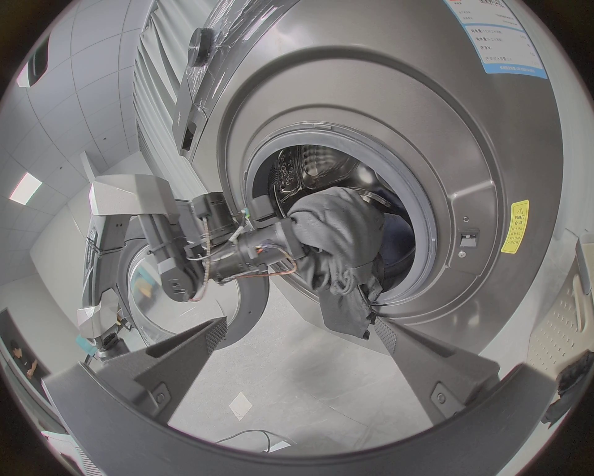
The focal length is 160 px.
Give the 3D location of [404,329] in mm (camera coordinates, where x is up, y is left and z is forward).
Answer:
(-49, -58, 70)

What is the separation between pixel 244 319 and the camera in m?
0.42

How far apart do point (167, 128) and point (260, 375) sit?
187.9 cm

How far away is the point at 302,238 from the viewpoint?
192 mm

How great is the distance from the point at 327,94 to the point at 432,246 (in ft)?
0.59

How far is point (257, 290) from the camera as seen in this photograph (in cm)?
40.3

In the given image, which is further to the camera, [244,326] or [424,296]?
[244,326]

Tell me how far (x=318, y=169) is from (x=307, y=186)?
8.4 cm

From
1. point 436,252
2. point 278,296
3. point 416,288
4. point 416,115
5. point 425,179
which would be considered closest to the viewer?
point 416,115

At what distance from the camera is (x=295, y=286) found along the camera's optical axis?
0.44 meters

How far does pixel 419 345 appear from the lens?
0.05 m

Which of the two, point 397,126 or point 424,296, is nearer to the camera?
point 397,126

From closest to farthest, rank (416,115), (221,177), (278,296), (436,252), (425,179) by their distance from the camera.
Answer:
(416,115), (425,179), (436,252), (221,177), (278,296)

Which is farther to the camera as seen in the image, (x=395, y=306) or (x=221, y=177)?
(x=221, y=177)

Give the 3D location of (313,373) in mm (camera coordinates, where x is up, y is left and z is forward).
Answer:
(-465, -56, 449)

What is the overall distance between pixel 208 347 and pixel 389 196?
0.48 metres

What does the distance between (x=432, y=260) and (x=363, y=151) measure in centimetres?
13.7

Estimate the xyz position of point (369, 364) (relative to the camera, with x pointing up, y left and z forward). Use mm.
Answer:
(-395, -225, 397)

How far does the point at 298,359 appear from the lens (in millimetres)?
520

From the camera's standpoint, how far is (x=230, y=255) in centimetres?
20.3

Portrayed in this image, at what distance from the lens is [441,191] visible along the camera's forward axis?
10.9cm

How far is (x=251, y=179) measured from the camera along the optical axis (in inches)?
9.77

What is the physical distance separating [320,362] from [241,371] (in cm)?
36.6
